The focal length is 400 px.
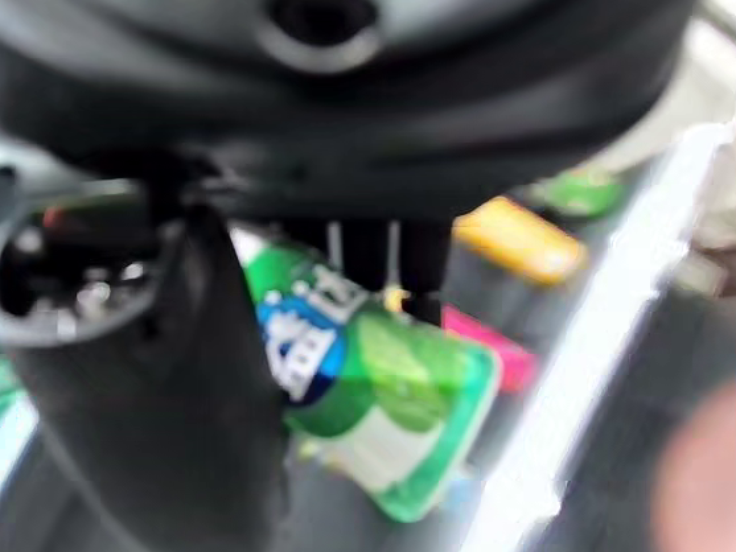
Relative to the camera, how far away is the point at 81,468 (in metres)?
0.063

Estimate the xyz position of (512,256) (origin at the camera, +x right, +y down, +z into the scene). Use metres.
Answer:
(0.192, -0.025, 0.549)

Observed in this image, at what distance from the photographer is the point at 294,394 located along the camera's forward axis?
0.095 meters

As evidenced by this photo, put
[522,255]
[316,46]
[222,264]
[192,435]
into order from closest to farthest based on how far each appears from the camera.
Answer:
[316,46] → [222,264] → [192,435] → [522,255]

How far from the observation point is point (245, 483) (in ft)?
0.361

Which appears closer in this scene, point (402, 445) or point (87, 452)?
point (87, 452)

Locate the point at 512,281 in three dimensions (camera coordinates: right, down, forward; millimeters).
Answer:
(200, 9, 569)

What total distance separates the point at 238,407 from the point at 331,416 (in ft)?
0.081

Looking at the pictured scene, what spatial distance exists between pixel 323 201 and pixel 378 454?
65mm

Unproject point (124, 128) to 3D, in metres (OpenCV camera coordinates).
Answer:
(-0.028, -0.017, 0.046)

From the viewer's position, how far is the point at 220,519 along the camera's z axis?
0.114 m

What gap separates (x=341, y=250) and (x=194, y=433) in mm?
77

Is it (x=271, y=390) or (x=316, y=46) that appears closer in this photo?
(x=316, y=46)

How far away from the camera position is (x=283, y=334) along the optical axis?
9.7 centimetres

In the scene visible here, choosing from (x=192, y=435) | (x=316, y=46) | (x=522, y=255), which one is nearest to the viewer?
(x=316, y=46)

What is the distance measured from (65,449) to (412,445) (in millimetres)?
71

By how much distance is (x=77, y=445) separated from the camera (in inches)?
2.54

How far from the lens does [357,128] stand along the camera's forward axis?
4.7cm

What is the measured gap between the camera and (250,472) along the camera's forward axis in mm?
110

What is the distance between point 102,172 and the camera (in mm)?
53

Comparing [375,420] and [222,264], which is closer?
[222,264]

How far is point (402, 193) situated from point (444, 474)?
0.072m
